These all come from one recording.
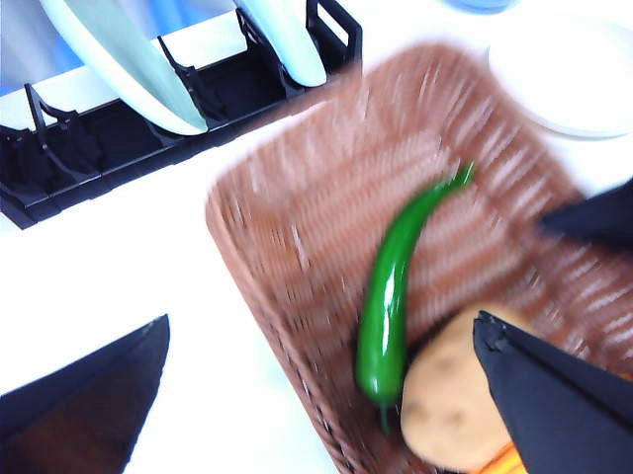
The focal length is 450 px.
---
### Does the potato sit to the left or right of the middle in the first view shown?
right

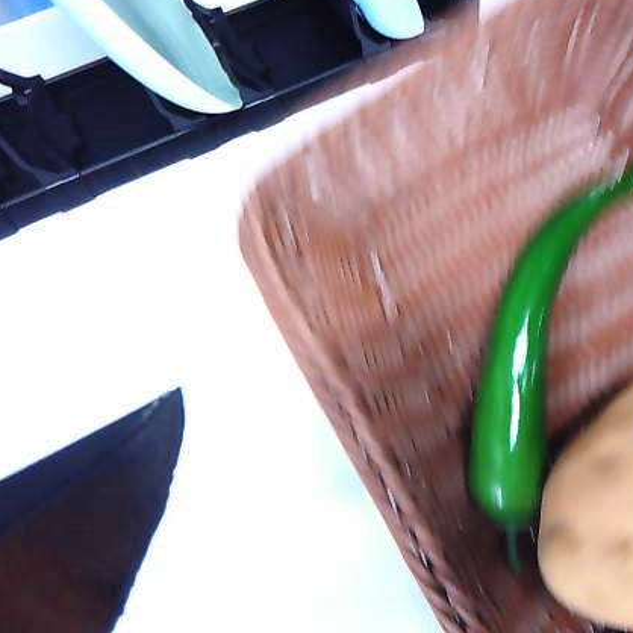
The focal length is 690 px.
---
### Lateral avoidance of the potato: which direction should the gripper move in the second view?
left

